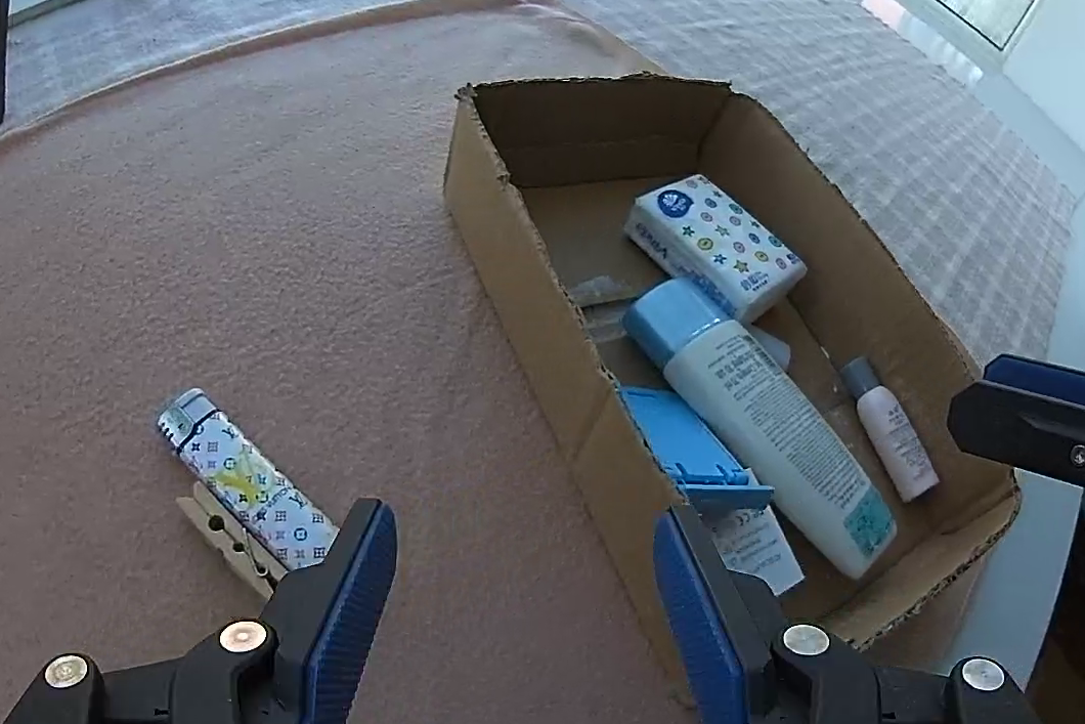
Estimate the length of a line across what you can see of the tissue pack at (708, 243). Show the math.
Real size ≈ 7.8 cm
Edge pixels: (650, 191), (776, 303)
Size in the image = sqrt((776 - 650)^2 + (303 - 191)^2) = 169 px
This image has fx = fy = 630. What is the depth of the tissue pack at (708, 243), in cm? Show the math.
Distance = focal length * real size / size in the image = 630 * 7.8 / 169 = 29.1 cm
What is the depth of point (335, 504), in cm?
20.8
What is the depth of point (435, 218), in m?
0.29
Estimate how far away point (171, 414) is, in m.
0.20
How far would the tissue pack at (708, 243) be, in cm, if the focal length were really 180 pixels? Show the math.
Distance = focal length * real size / size in the image = 180 * 7.8 / 169 = 8.3 cm
